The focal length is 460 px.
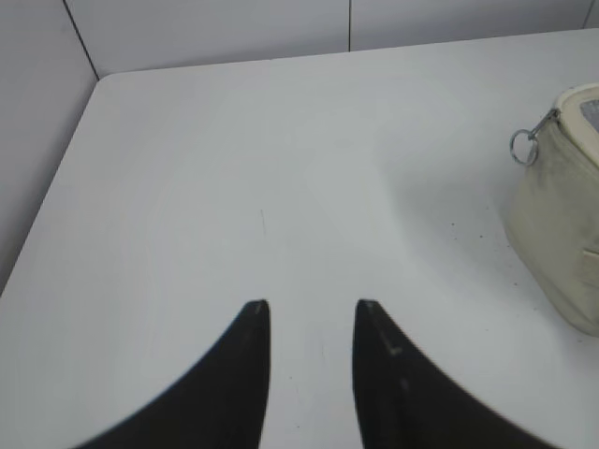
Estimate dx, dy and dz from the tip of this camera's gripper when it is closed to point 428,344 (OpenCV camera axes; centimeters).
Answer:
(10.3, 8.0, 25.9)

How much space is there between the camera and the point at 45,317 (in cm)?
42.8

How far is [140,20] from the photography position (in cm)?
67.0

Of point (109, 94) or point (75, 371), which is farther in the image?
point (109, 94)

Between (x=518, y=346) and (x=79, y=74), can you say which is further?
(x=79, y=74)

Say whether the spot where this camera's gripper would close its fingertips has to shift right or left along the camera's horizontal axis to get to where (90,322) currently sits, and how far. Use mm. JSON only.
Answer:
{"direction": "left", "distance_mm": 191}

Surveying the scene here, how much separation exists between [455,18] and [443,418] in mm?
747

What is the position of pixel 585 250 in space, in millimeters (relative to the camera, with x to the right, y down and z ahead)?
(212, 30, 345)

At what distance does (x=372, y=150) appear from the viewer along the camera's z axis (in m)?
0.546

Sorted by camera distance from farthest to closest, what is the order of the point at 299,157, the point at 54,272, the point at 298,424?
the point at 299,157
the point at 54,272
the point at 298,424

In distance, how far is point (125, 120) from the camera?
629 millimetres

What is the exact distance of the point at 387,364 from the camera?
3.36 inches

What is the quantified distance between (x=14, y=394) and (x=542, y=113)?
0.622m

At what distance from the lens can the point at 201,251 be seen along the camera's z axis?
46.5 cm

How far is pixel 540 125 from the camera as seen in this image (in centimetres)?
35.0

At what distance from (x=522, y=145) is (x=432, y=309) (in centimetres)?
24.9

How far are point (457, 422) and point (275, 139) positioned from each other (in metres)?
0.522

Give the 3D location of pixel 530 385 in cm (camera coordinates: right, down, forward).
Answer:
(17.4, 13.4, 35.2)

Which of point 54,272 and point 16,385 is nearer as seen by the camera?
point 16,385

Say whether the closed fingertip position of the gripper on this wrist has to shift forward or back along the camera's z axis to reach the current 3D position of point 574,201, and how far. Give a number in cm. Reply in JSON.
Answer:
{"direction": "forward", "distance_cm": 21.8}

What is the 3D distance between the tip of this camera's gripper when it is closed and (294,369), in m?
0.272

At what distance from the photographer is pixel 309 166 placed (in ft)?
1.760

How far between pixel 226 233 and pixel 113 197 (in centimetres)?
14.9

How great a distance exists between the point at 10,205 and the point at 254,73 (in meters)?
0.362

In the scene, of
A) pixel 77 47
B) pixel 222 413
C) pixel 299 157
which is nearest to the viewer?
pixel 222 413

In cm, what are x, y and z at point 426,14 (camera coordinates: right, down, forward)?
(19.1, -29.4, 70.0)

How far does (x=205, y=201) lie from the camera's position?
512 millimetres
